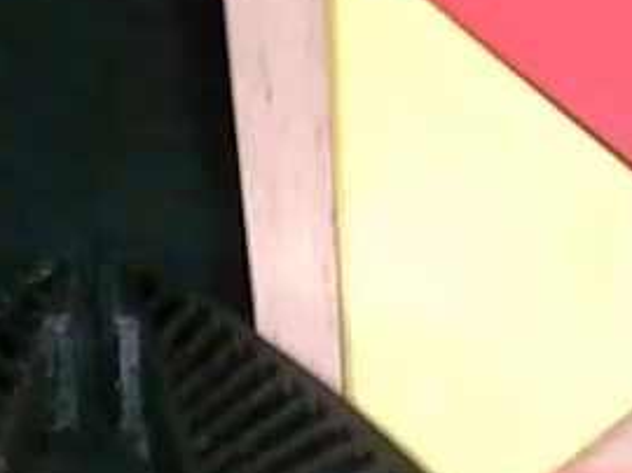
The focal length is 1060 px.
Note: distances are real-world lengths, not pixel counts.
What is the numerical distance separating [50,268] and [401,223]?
41 mm

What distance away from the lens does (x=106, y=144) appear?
12.2 centimetres

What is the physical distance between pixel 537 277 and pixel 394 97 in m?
0.029

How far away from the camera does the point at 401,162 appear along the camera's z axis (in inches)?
4.75

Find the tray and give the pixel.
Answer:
(263, 71)

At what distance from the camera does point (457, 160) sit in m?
0.121

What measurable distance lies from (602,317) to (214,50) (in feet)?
0.182

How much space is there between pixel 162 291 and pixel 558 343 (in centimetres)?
4.8

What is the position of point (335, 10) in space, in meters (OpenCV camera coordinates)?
(0.002, -0.024, 0.111)

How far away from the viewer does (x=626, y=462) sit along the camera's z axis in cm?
14.6

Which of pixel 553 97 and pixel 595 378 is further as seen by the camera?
pixel 595 378

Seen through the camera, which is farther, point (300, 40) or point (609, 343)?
point (609, 343)

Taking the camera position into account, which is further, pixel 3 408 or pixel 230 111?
pixel 230 111

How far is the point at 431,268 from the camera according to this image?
0.128m

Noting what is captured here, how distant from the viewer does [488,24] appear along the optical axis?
4.44 inches

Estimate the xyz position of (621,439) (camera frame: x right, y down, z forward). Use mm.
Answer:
(37, 24, 144)

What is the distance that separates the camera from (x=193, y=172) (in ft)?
0.411

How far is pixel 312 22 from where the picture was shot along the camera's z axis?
0.112 metres
